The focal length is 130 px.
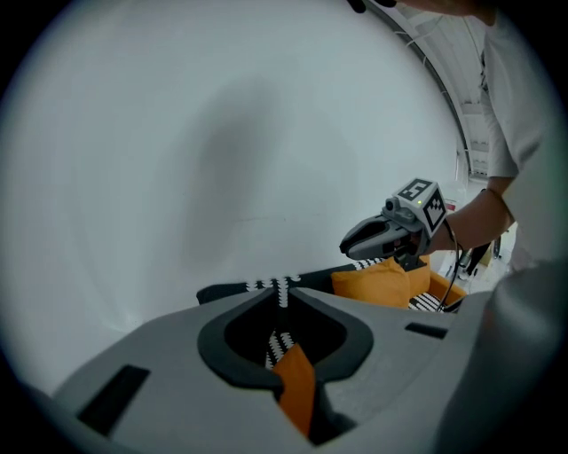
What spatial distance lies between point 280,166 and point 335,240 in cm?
44.3

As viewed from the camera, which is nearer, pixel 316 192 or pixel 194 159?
pixel 194 159

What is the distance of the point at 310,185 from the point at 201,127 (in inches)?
17.44

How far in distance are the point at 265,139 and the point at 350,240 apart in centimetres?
41.9

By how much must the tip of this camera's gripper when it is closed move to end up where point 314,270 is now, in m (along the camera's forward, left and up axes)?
(0.565, -0.148, -0.174)

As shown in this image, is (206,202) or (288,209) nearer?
(206,202)

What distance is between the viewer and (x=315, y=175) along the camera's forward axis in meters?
0.517

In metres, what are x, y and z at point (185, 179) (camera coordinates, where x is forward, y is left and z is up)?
(0.370, 0.323, 0.154)

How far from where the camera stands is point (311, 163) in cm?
49.7

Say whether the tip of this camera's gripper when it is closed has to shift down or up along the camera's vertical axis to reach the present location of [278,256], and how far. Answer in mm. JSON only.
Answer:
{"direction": "down", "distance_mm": 78}

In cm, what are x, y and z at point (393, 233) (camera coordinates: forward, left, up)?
(18.1, -17.4, -1.1)

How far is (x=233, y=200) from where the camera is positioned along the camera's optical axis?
1.471ft

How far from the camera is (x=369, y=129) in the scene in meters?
0.529

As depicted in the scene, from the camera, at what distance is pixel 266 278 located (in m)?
0.571

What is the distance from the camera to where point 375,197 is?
0.671m

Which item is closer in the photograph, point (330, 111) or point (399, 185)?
point (330, 111)

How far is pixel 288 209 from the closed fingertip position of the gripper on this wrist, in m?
0.434

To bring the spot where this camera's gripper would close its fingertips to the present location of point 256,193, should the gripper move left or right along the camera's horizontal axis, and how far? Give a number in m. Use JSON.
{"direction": "left", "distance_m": 0.107}

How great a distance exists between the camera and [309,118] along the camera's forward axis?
0.435m

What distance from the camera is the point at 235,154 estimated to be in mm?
402

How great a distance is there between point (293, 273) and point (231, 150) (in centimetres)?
57.4

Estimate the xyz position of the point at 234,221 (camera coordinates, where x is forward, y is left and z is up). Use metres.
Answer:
(0.471, 0.181, 0.019)

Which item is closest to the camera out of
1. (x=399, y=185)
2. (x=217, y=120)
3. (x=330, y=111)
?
(x=217, y=120)

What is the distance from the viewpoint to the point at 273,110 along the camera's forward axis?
1.275 ft

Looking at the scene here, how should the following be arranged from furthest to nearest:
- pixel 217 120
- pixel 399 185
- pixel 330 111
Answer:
pixel 399 185
pixel 330 111
pixel 217 120

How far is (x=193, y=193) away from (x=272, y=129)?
34.6 cm

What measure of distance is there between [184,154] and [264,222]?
36.8 centimetres
